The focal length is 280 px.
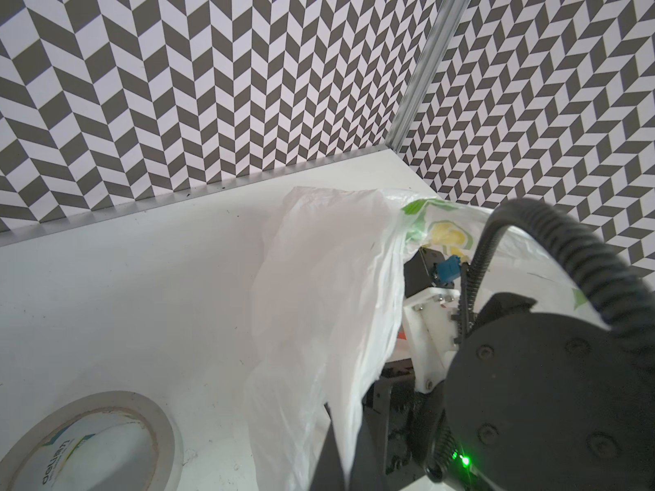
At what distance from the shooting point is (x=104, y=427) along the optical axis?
0.750ft

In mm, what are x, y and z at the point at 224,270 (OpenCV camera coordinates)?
(-133, 32, 358)

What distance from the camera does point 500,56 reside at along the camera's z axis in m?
0.495

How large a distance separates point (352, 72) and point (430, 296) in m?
0.427

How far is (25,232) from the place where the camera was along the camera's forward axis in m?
0.323

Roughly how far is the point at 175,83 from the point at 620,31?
59.3cm

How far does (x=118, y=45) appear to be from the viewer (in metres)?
0.283

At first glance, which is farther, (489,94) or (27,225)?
(489,94)

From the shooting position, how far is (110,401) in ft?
0.689

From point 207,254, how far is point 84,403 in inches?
7.45

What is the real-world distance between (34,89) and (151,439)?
1.033 ft

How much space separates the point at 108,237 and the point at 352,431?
0.389 metres

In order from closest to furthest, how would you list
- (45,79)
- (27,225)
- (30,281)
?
1. (45,79)
2. (30,281)
3. (27,225)

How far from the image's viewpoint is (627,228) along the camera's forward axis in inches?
17.42

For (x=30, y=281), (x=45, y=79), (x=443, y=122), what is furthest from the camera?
(x=443, y=122)

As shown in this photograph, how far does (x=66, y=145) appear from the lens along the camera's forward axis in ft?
1.005

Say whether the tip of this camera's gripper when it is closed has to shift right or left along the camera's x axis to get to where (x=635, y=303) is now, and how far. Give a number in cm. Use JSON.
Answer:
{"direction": "right", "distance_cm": 5.2}

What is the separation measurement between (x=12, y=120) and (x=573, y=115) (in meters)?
0.721

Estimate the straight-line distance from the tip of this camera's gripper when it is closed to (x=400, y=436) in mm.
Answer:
105

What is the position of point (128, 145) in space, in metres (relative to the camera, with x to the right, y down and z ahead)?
(-0.236, -0.110, 0.340)

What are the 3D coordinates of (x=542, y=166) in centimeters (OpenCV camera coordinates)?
(39.4, -13.6, 49.9)

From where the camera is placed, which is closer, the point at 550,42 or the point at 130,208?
the point at 130,208

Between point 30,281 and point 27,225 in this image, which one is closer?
point 30,281

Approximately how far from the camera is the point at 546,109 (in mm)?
471

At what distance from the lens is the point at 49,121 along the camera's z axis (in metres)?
0.287

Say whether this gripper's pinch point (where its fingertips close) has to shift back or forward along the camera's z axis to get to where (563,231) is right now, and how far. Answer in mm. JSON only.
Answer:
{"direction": "back", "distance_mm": 31}

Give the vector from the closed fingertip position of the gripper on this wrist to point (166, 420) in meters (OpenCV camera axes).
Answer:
(-0.128, 0.072, 0.118)
